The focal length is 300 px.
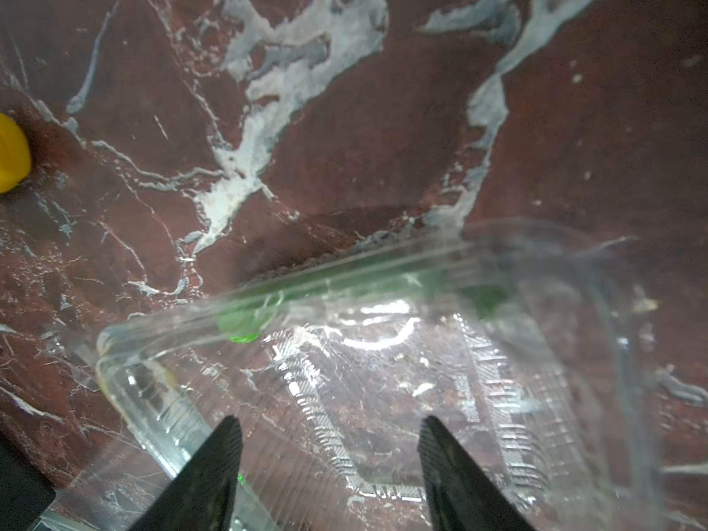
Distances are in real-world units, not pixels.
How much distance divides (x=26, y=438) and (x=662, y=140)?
0.56 m

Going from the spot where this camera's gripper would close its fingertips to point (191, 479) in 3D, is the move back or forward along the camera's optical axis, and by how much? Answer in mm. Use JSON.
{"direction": "back", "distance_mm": 29}

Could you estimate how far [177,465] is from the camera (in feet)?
0.59

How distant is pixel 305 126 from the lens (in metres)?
0.10

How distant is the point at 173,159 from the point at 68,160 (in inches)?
2.44

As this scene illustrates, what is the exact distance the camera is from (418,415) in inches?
5.54

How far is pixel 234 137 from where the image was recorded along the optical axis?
4.05 inches

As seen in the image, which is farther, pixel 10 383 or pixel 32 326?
pixel 10 383

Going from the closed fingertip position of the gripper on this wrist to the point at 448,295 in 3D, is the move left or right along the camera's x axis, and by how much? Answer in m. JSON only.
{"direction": "right", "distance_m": 0.041}

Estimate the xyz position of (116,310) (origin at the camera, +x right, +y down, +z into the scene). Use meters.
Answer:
(-0.142, 0.025, 0.166)

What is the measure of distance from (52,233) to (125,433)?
0.17 m

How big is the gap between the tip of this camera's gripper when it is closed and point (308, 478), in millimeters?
124

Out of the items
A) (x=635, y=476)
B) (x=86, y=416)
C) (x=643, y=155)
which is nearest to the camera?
(x=643, y=155)

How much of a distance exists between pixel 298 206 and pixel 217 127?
0.128 ft

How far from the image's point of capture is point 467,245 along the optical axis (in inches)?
3.97

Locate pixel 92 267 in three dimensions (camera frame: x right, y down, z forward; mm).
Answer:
(-147, 1, 154)

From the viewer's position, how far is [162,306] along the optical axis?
15.3 centimetres

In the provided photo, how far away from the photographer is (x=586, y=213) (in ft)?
0.29

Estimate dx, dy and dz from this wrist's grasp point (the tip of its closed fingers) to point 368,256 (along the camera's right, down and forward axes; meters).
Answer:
(0.013, -0.052, 0.016)

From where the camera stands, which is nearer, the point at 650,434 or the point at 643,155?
the point at 643,155

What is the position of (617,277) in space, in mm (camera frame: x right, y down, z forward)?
(77, 3, 95)

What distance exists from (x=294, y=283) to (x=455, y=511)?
84 millimetres

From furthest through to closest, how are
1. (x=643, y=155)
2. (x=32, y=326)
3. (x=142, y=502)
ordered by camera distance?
(x=142, y=502) → (x=32, y=326) → (x=643, y=155)

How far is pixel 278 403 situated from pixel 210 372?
4.3cm

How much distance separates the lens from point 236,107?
98 mm

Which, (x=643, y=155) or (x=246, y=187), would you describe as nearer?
(x=643, y=155)

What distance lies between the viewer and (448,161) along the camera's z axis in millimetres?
91
